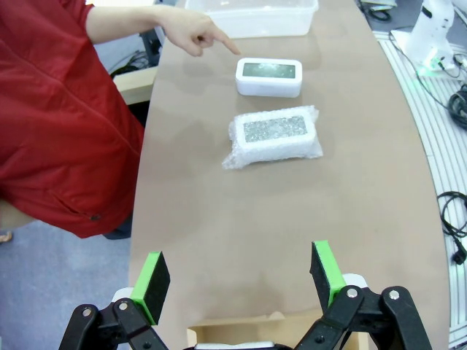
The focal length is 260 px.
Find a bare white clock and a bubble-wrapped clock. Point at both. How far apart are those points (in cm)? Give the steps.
Bare white clock: at (269, 76), depth ≈ 51.0 cm
Bubble-wrapped clock: at (276, 134), depth ≈ 44.8 cm
Offset in the image plane ≈ 13.2 cm
Depth offset = 51.0 - 44.8 = 6.2 cm
Total distance = sqrt(offset in the image plane^2 + depth offset^2) = sqrt(13.2^2 + 6.2^2) = 14.6 cm
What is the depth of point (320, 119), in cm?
51.3
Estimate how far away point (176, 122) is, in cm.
54.6
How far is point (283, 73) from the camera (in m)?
0.510
